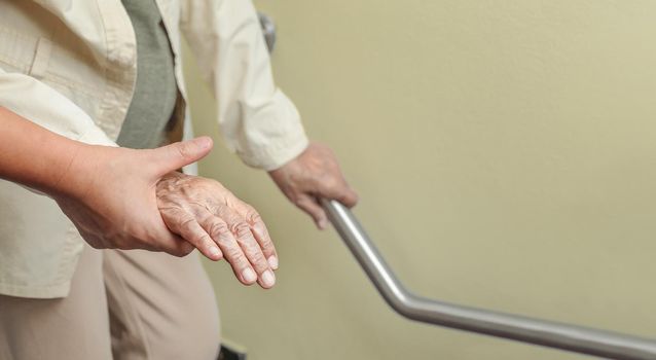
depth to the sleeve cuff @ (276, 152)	187 centimetres
